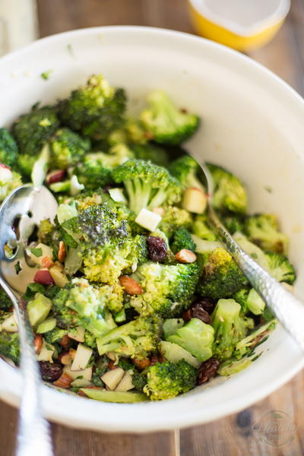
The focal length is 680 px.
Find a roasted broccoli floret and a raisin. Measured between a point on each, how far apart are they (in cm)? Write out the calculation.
Roasted broccoli floret: at (147, 185), depth ≈ 41.7 cm
Raisin: at (207, 370), depth ≈ 38.2 cm
Gap in the image plane ≈ 11.2 cm
Depth gap = 41.7 - 38.2 = 3.5 cm
Straight-line distance = √(gap in the image plane² + depth gap²) = √(11.2² + 3.5²) = 11.7 cm
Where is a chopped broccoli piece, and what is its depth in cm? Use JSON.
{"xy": [165, 288], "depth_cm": 37.7}
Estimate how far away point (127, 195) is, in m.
0.424
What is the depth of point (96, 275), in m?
0.374
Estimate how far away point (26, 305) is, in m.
0.385
